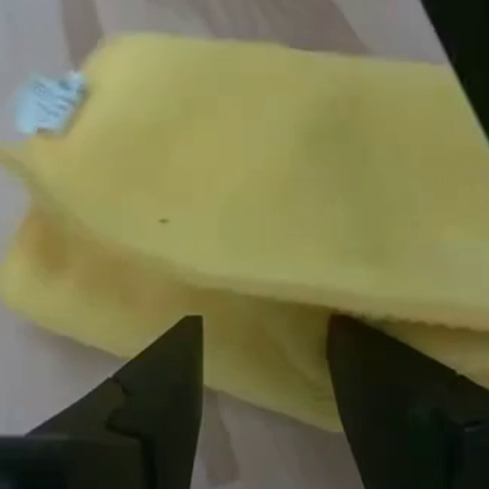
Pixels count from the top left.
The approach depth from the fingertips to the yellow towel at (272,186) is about four centimetres.
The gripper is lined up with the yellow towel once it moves zero centimetres to the right and two centimetres up.
